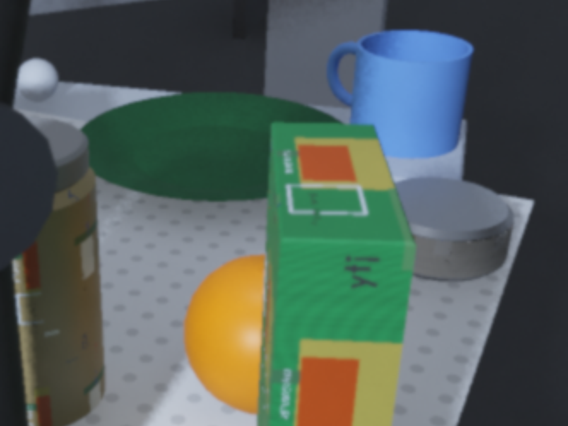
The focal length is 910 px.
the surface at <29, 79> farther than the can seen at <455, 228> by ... 0.243 m.
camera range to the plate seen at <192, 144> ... 0.746 m.
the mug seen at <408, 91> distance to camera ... 0.724 m.
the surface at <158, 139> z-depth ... 0.753 m.
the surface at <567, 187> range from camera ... 2.203 m.
